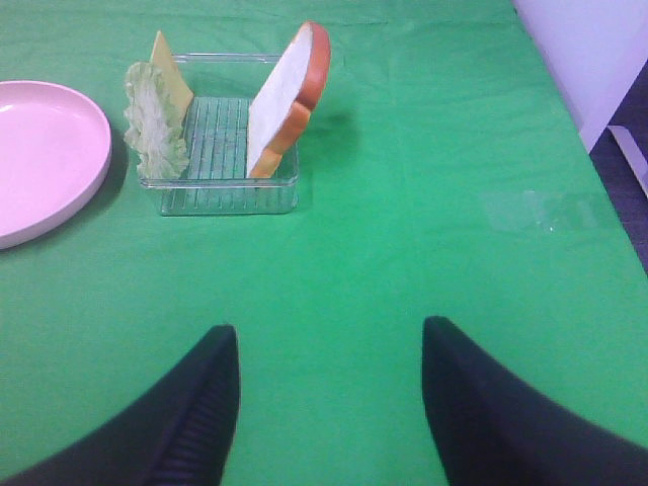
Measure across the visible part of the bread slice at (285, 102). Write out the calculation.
True size ≈ 13.8 cm
Edges: (247, 164), (328, 36)
Apparent size = √((328 - 247)² + (164 - 36)²) = 151 px
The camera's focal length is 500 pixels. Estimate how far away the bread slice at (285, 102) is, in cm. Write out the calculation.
Distance = focal length · true size / apparent size = 500 · 13.8 / 151 = 45.7 cm
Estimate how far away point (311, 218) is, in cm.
46.1
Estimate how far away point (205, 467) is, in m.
0.089
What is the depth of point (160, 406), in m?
0.081
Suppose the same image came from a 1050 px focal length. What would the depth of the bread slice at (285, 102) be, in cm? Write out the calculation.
Distance = focal length · true size / apparent size = 1050 · 13.8 / 151 = 96.0 cm
